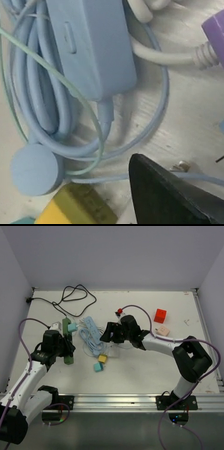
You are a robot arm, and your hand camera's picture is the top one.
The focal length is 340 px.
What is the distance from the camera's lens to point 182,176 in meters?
0.202

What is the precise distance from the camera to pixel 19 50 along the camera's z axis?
22.5 centimetres

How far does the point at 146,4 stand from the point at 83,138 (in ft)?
0.329

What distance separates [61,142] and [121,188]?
2.01 inches

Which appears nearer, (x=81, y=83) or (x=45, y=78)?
(x=81, y=83)

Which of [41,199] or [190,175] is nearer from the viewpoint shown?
[190,175]

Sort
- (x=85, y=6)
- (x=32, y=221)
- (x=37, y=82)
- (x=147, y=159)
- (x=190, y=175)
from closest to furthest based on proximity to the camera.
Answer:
(x=147, y=159) < (x=85, y=6) < (x=190, y=175) < (x=37, y=82) < (x=32, y=221)

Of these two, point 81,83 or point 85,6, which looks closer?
point 85,6

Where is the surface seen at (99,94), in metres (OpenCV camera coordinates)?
(-0.007, -0.009, 0.189)

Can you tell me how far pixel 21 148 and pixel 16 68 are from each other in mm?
56

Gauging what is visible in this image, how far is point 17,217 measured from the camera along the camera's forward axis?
28.5 cm

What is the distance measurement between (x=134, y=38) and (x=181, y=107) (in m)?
0.049

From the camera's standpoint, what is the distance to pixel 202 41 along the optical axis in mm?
199

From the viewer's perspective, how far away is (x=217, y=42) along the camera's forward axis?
0.149 metres

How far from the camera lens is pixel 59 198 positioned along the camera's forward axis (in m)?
0.226

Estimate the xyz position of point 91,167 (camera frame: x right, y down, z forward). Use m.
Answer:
(-0.014, 0.036, 0.222)

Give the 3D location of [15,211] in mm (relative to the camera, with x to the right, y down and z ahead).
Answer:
(-83, 87, 285)

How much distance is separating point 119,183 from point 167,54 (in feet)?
0.308

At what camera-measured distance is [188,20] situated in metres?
0.202

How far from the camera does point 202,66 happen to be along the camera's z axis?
17.3 centimetres

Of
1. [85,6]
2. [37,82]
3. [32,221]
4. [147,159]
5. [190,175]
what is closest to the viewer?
[147,159]

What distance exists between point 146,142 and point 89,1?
0.094m

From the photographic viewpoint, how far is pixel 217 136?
0.198m
